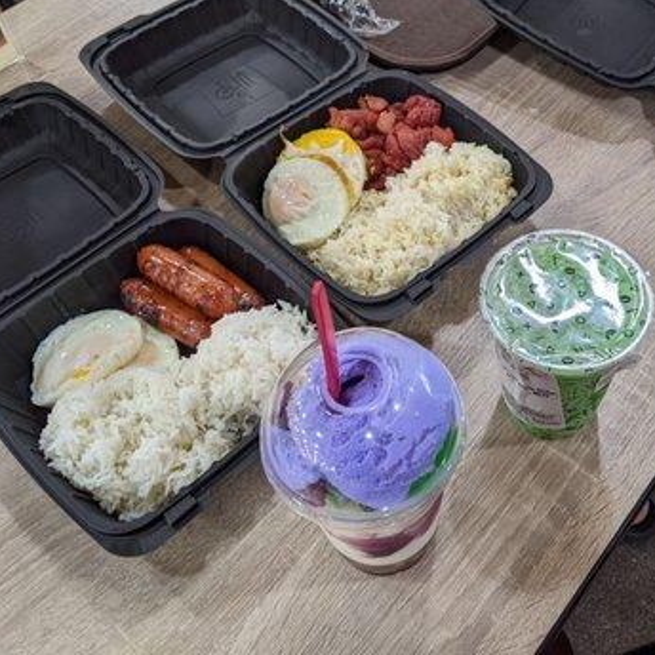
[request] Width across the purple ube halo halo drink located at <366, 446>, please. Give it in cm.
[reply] Roughly 10.3 cm.
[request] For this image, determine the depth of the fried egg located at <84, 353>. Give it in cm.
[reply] Roughly 74.5 cm.
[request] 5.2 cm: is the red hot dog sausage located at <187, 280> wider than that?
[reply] No.
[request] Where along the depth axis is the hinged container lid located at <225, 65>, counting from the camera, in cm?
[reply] Roughly 93.6 cm.
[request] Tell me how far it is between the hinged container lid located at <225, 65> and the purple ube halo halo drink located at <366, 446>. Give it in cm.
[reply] Roughly 42.9 cm.
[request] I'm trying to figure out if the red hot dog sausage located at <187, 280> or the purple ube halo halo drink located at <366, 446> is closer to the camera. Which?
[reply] The purple ube halo halo drink.
